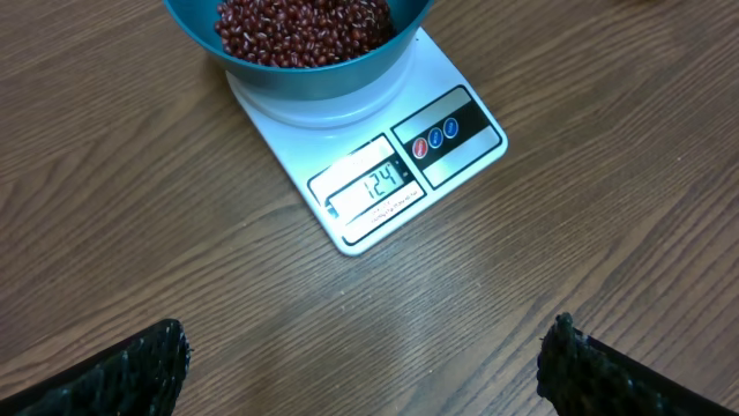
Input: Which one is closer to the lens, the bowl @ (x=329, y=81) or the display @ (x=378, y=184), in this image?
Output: The bowl
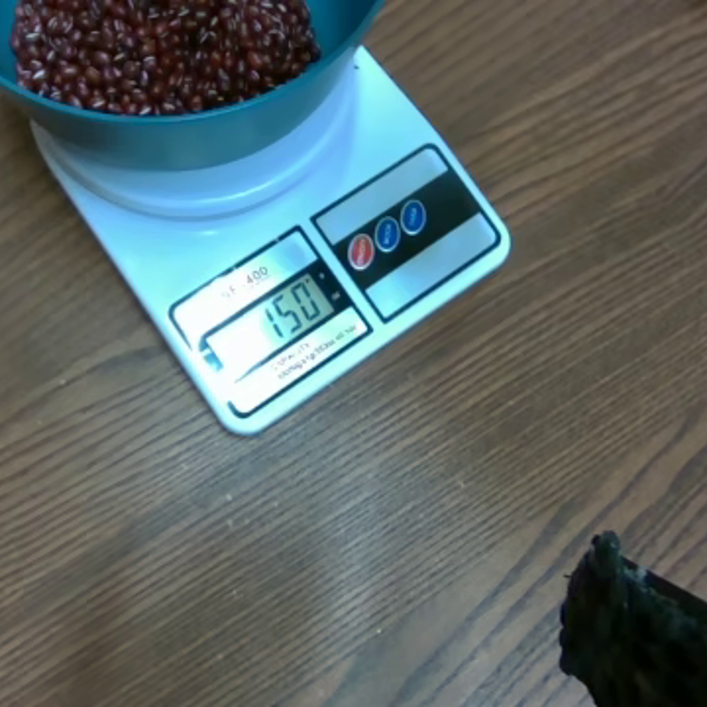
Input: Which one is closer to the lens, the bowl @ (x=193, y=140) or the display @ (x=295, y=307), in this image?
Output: The bowl
